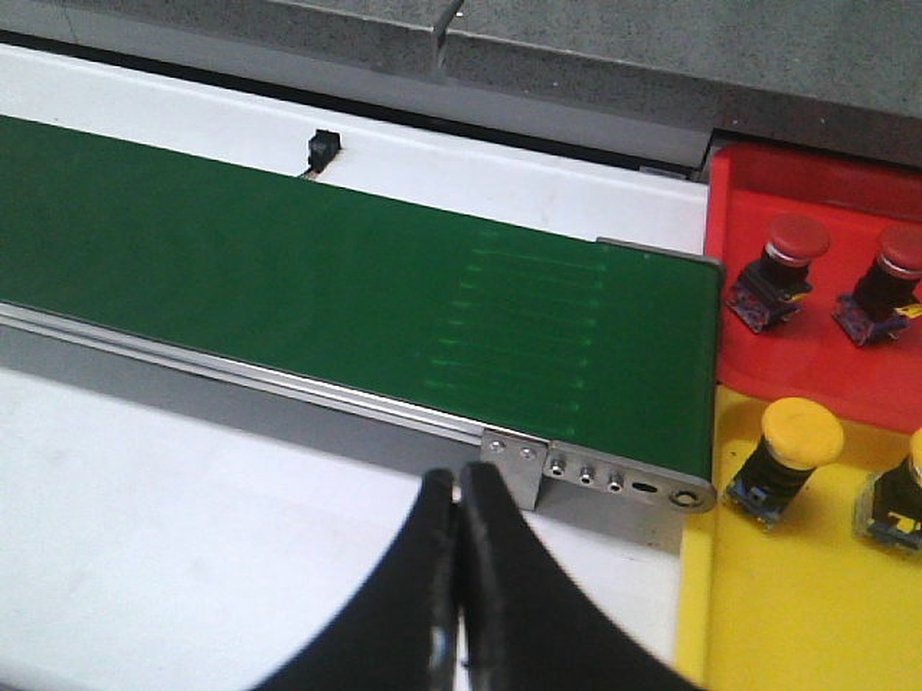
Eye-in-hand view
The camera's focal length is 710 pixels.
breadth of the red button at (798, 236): 1.4 inches
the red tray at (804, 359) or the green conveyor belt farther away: the red tray
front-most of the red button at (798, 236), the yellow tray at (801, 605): the yellow tray
